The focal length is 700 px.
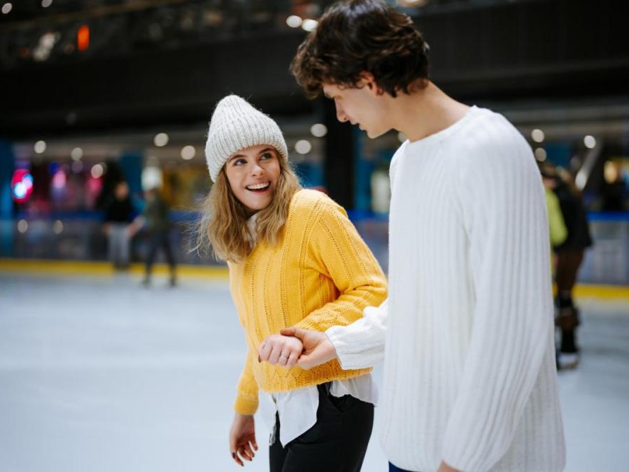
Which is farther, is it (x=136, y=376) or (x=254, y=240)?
(x=136, y=376)

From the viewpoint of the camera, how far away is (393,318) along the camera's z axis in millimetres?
1003

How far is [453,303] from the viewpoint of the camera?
916 millimetres

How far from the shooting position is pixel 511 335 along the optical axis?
0.85 meters

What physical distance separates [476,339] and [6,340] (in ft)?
21.1

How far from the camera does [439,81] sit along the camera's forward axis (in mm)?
11200

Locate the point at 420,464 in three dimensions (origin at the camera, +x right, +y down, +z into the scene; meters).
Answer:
(0.15, 0.32, 0.98)

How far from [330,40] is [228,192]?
0.71 m

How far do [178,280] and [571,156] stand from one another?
21.9 feet

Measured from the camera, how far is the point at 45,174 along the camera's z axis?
18.8m

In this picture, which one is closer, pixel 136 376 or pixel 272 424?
pixel 272 424

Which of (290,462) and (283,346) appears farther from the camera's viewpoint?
(290,462)

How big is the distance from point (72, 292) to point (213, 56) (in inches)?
213

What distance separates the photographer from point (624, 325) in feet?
23.0

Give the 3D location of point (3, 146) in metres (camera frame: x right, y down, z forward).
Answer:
(-8.25, -2.37, 18.58)

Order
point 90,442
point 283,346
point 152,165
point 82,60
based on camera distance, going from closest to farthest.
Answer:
1. point 283,346
2. point 90,442
3. point 82,60
4. point 152,165

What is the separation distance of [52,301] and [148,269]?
1.71 metres

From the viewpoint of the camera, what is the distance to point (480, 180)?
856mm

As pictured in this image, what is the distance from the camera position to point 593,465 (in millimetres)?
3256

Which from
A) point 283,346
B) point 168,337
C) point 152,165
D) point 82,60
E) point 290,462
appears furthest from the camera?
point 152,165

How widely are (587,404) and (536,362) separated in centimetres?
376

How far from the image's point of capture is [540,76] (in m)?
10.9

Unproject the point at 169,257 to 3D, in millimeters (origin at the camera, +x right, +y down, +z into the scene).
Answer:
(-2150, 325, 10401)
